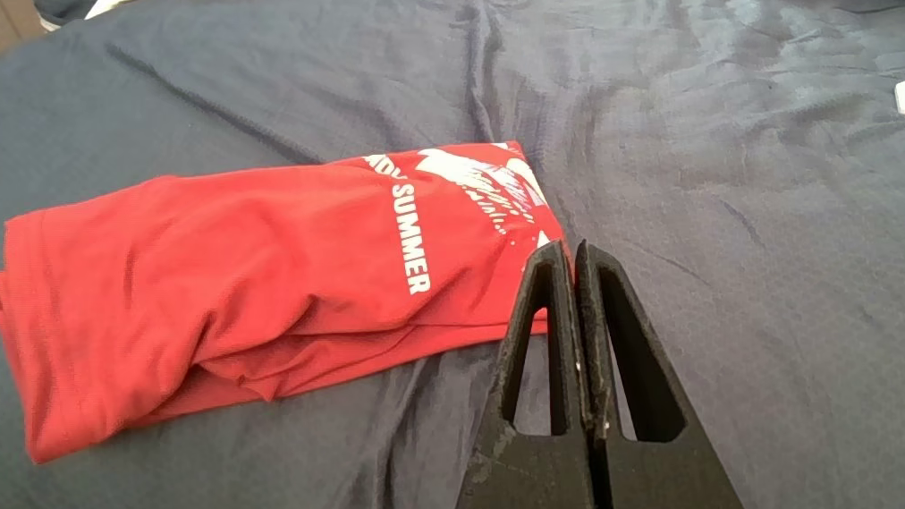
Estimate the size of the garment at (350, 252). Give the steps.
Physical size ≈ 29.4 cm
Endpoints: (4, 345), (544, 201)
Apparent size = √((544 − 4)² + (345 − 201)²) = 559 px
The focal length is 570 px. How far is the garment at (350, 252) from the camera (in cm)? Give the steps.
Depth = focal length × physical size / apparent size = 570 × 29.4 / 559 = 30.0 cm
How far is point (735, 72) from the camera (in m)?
0.553
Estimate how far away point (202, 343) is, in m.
0.285
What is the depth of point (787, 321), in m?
0.295
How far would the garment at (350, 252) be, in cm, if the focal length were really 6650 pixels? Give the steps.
Depth = focal length × physical size / apparent size = 6650 × 29.4 / 559 = 349.7 cm
